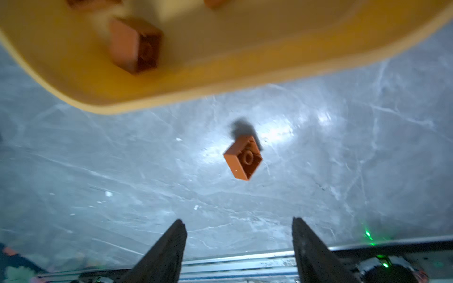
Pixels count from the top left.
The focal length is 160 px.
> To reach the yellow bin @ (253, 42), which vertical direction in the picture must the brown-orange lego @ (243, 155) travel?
Up.
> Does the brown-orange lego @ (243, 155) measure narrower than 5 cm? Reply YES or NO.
YES.
